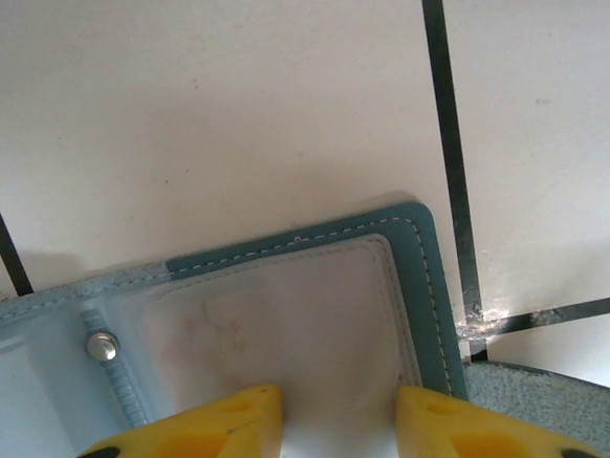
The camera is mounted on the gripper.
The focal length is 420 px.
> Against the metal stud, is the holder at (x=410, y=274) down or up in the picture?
up
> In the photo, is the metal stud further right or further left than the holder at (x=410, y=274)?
left
